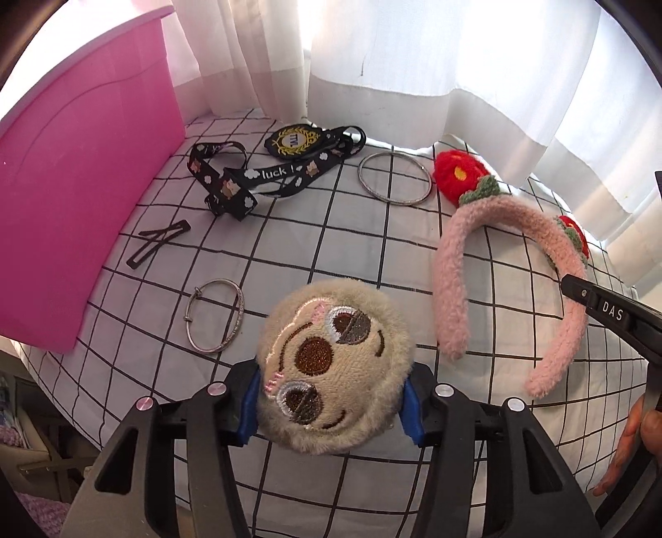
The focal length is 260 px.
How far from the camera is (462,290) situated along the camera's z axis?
0.501ft

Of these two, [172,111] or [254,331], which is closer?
[254,331]

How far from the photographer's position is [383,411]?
79 millimetres

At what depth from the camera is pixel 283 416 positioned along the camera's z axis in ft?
0.26

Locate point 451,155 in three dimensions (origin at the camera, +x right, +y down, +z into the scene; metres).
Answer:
(0.106, -0.108, 0.189)

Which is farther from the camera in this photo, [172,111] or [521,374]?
[172,111]

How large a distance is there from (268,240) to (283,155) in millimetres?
97

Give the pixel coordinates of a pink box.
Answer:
(82, 186)

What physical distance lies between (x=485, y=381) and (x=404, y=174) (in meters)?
0.19

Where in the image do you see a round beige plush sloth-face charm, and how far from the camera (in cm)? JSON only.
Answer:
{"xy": [335, 364], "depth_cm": 8.4}

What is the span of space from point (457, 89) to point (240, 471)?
39.3 centimetres

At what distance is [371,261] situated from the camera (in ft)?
0.60

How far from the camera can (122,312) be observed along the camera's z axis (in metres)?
0.16

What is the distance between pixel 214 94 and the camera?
0.803 feet

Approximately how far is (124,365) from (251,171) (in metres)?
0.20

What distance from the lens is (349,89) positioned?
18.4cm

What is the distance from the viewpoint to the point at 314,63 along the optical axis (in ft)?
0.58

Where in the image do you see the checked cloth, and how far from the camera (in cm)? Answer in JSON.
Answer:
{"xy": [289, 257], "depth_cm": 18.3}

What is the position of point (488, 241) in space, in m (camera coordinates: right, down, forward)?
(0.138, -0.032, 0.193)

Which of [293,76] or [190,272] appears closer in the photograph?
[190,272]
